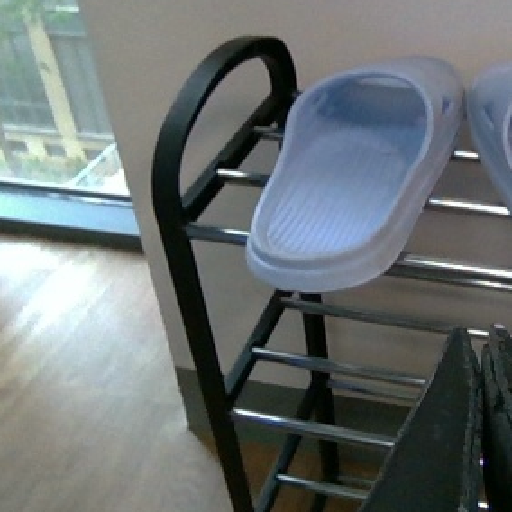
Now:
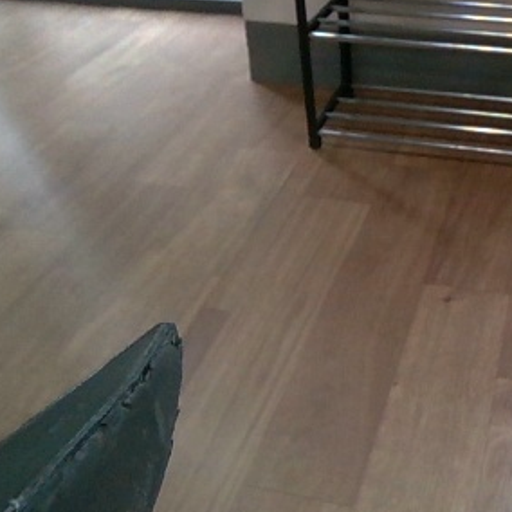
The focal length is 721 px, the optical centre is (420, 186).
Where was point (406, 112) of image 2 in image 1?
hidden
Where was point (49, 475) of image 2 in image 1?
on the gripper
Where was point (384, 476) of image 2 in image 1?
hidden
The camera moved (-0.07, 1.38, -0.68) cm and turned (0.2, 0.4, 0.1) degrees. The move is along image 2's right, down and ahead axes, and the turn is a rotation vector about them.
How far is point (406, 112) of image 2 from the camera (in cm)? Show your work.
Match in image 1: hidden, so can't triangulate
Depth by eye ≈ 125.3 cm
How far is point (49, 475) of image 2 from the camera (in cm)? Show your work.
Match in image 1: it moves with the camera, so can't triangulate
Depth by eye ≈ 6.9 cm
